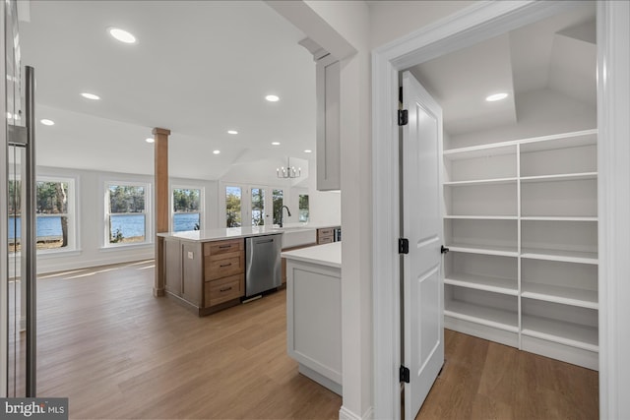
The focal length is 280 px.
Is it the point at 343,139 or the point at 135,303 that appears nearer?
the point at 343,139

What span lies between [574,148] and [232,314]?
369cm

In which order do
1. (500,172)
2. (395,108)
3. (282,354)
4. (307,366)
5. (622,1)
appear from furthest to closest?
(500,172)
(282,354)
(307,366)
(395,108)
(622,1)

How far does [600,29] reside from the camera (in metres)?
0.93

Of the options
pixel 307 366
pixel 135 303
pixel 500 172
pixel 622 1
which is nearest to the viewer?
pixel 622 1

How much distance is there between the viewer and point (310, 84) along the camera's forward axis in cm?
266

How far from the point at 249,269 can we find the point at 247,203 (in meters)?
4.84

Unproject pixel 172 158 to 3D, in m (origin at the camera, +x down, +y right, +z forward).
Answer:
(-1.10, -3.06, 6.05)

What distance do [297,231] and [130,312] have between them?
2.29 metres

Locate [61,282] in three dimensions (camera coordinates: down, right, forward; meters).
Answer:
(1.17, -4.05, 4.50)

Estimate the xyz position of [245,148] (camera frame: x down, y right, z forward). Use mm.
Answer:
(-1392, -1557, 6309)

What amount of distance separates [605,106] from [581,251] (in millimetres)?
2065

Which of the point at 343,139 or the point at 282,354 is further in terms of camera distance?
the point at 282,354

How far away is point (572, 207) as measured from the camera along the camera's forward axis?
2400 mm

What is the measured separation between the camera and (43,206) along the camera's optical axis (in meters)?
5.21

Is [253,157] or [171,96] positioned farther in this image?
[253,157]

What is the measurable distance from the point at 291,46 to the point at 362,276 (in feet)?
5.46

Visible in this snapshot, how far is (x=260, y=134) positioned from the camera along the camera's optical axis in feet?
15.0

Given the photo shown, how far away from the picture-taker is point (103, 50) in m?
2.04

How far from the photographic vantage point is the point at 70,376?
6.66 ft

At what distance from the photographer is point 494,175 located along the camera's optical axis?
283cm

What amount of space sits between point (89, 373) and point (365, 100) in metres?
2.68

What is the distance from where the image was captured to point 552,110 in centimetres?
250
